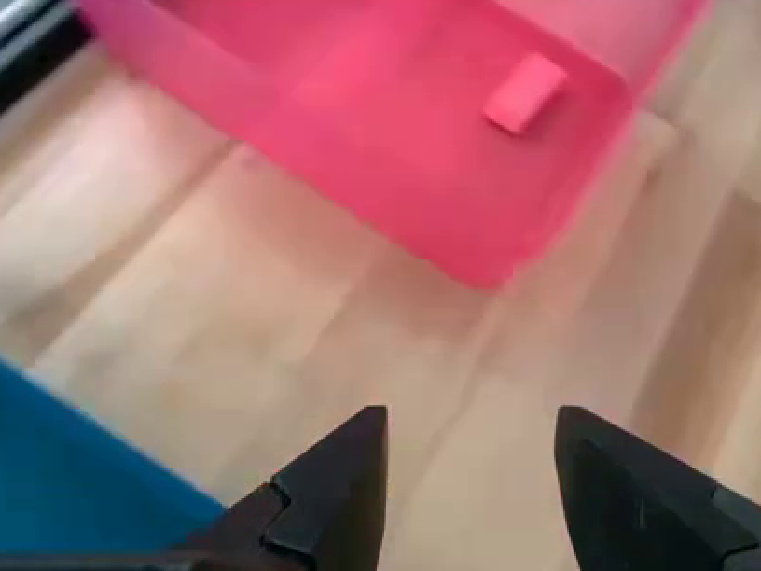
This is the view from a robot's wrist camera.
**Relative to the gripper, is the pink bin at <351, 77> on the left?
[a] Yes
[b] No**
[a]

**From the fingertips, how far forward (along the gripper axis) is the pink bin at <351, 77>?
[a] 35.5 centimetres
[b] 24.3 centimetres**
[b]

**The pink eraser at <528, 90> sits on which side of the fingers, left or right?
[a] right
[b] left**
[a]

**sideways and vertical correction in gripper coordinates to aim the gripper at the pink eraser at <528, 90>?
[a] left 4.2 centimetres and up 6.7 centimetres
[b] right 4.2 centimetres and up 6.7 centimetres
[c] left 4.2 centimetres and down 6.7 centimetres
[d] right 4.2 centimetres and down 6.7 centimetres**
[b]

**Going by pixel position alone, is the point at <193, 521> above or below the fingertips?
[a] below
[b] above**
[a]

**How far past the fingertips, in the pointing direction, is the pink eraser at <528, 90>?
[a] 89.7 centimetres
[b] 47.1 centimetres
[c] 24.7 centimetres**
[c]

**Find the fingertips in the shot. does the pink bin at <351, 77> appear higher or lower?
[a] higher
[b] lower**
[a]

